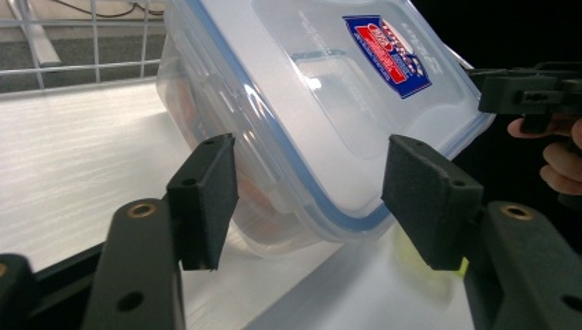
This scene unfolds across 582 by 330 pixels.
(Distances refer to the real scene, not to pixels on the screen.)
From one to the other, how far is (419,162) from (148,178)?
1.120 feet

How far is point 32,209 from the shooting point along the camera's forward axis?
289mm

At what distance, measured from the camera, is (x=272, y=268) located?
344 mm

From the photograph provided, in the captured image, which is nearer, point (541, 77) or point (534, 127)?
point (541, 77)

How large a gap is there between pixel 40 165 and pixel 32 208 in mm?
52

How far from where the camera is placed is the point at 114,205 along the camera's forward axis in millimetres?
325

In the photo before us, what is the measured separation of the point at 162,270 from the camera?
0.177 ft

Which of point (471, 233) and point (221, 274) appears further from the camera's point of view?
point (221, 274)

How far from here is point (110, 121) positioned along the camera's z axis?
15.19 inches

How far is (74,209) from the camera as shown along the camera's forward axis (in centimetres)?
30.3

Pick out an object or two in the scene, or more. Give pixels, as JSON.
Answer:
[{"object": "container", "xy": [302, 117]}]

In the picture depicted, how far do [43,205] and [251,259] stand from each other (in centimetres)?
21.9

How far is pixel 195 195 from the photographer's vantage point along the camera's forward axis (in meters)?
0.076

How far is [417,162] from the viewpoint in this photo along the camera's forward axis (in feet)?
0.308

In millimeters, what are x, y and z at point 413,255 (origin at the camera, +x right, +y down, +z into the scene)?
(196, 143, 466)

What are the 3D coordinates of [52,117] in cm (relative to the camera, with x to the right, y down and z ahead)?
(-28.7, -5.7, 35.7)

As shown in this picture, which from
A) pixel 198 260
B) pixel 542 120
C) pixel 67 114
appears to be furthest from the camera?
pixel 67 114

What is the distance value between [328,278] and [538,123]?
27.5 centimetres
